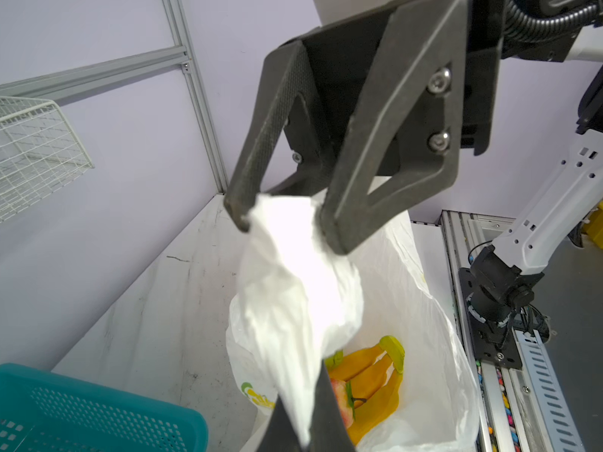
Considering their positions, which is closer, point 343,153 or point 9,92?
point 343,153

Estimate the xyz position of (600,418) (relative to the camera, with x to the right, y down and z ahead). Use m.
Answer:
(0.448, 0.269, 0.372)

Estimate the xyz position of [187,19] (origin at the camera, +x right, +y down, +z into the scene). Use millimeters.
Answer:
(-280, -478, 628)

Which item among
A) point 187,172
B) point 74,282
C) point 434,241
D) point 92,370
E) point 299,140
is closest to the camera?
point 299,140

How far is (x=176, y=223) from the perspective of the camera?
74.3 cm

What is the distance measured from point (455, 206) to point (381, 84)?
0.776 metres

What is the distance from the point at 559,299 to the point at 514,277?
24.8 centimetres

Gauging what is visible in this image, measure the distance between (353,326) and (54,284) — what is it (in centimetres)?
61.7

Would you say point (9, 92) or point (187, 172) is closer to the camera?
point (9, 92)

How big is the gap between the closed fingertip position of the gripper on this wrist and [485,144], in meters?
0.119

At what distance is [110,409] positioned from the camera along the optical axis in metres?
0.344

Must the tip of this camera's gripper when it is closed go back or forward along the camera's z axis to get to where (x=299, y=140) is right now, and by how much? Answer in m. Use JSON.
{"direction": "forward", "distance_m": 0.034}

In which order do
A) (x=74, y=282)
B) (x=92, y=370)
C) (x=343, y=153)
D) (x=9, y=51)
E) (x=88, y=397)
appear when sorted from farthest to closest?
(x=74, y=282), (x=92, y=370), (x=9, y=51), (x=88, y=397), (x=343, y=153)

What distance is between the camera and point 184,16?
623 millimetres

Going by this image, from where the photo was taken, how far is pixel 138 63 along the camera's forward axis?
54.1 cm

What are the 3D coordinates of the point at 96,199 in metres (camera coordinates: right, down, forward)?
(-0.417, -0.050, 0.529)

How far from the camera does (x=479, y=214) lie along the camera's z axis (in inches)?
28.36

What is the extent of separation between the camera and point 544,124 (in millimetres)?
553

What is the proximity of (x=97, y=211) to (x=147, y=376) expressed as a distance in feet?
1.055

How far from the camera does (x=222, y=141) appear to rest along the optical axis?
816 mm

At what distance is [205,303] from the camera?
1.829ft

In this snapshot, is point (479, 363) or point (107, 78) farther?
point (107, 78)

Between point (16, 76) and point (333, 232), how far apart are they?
0.570m

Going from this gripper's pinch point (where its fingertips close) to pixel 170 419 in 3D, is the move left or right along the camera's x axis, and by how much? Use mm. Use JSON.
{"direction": "left", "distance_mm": 163}

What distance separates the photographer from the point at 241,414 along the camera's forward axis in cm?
40.6

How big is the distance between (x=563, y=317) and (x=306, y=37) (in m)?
0.678

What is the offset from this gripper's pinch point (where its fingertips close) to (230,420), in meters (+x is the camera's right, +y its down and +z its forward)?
(-0.111, 0.233, 0.306)
